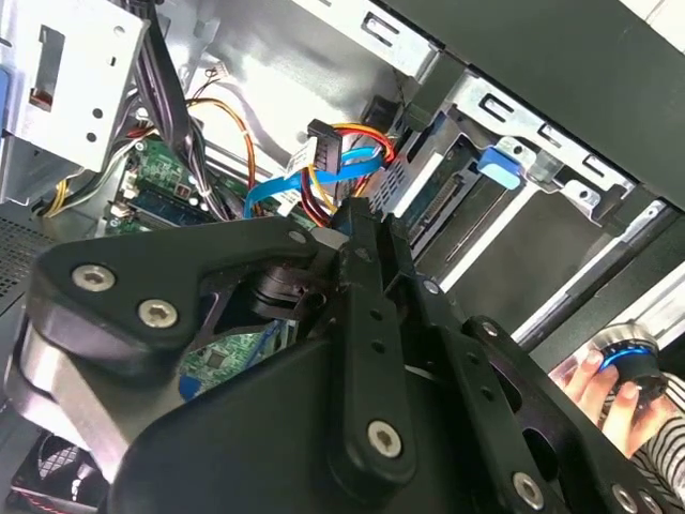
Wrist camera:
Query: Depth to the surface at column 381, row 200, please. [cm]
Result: 21.8 centimeters
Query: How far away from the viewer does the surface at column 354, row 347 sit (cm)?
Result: 7.8 centimeters
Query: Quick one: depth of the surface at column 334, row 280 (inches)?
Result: 4.5 inches
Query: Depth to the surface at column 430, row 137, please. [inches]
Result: 7.7 inches
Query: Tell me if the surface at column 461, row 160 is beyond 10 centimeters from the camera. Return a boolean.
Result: True
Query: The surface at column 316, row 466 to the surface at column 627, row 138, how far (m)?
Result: 0.149 meters
